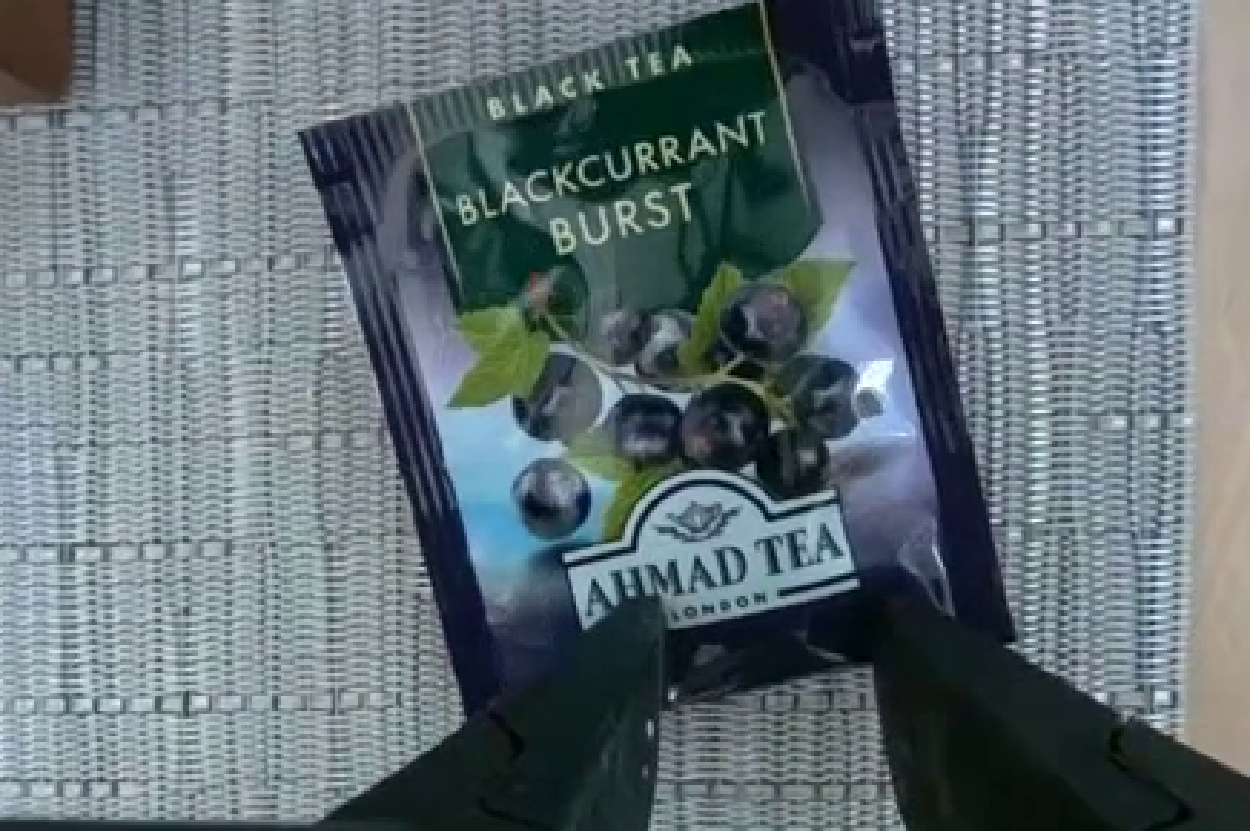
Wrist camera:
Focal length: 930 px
I'd like to know the width of the dark blue blackcurrant tea sachet at (629, 236).
Roughly 6.4 centimetres
Find the distance between the dark blue blackcurrant tea sachet at (629, 236) and the camera.
Roughly 10.5 centimetres
